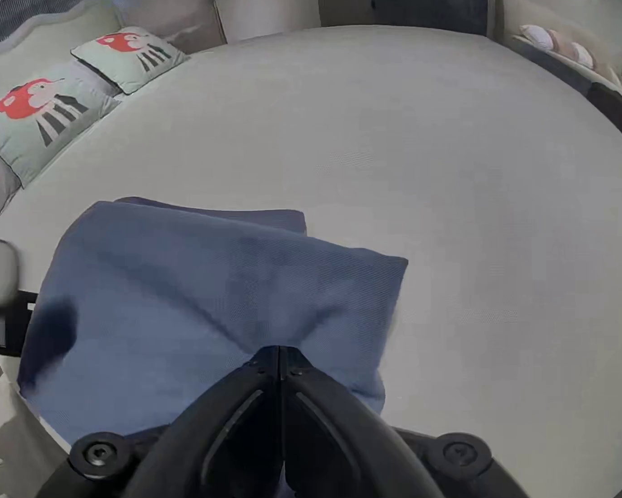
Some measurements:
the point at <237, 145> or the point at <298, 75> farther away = The point at <298, 75>.
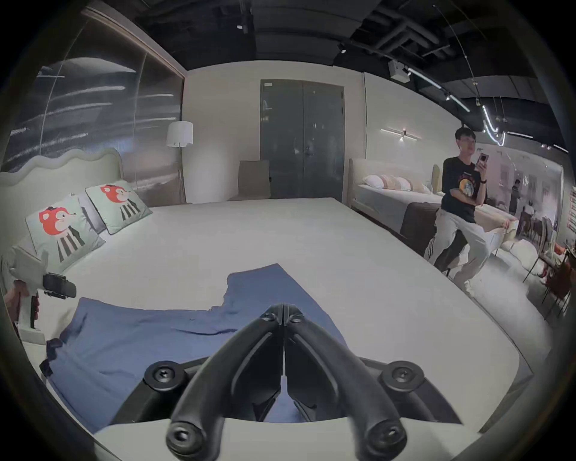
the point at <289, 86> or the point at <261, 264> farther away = The point at <289, 86>.
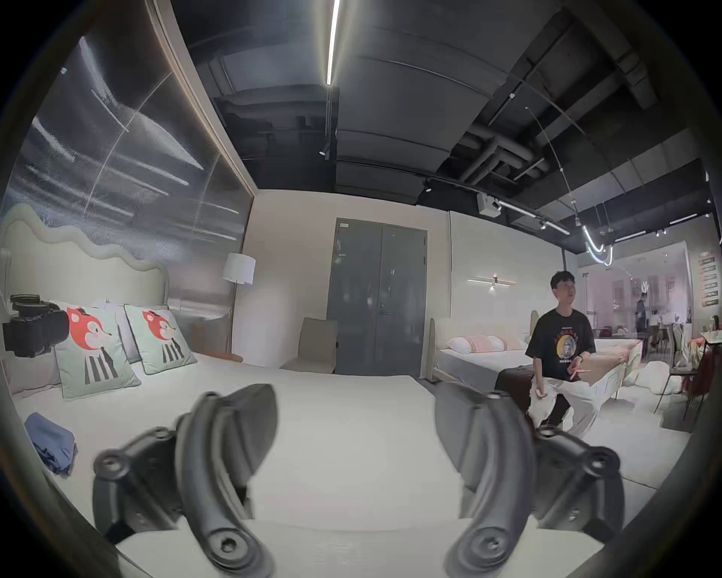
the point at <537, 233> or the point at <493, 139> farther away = The point at <537, 233>.
